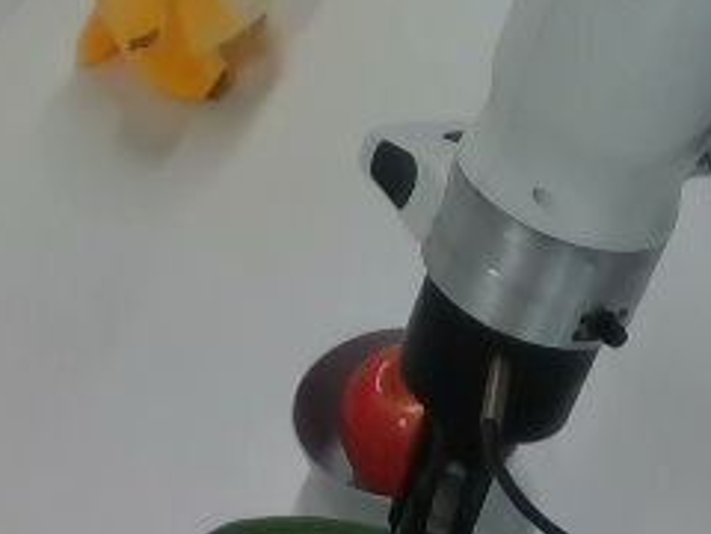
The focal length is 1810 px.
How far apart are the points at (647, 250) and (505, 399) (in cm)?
8.3
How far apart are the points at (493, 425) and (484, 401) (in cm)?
1.2
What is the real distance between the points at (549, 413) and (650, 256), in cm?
8.0
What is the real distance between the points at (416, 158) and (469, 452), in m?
0.12
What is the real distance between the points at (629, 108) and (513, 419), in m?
0.14
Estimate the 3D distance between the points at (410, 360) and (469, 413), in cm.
3.3
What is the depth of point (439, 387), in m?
0.70
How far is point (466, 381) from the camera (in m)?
0.69
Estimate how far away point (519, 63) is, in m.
0.65
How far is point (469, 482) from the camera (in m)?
0.71
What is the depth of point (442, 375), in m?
0.70
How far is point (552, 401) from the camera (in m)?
0.70
